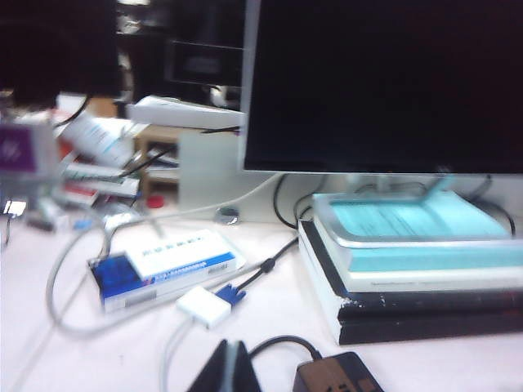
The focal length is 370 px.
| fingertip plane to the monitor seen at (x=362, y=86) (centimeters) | 37.5 |
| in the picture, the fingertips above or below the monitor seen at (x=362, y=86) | below |
